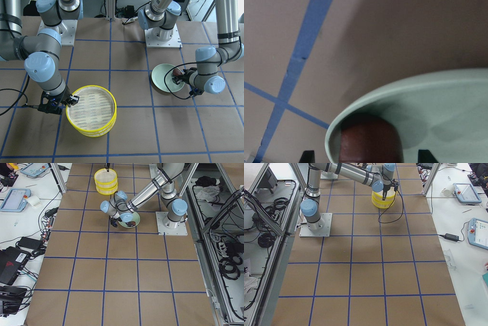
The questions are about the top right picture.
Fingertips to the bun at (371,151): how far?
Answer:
~35 mm
